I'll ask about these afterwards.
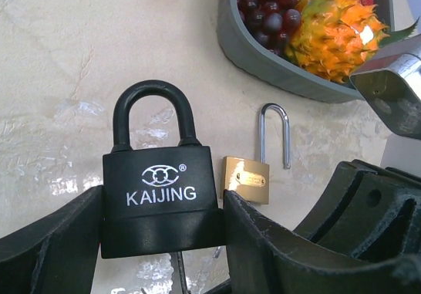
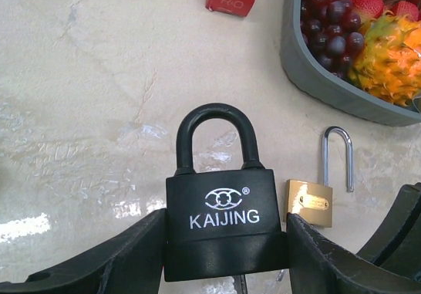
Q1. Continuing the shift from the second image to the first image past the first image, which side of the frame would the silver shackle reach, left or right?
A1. left

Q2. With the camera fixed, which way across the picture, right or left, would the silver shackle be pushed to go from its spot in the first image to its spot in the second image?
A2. right

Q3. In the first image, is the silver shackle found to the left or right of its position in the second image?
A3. left

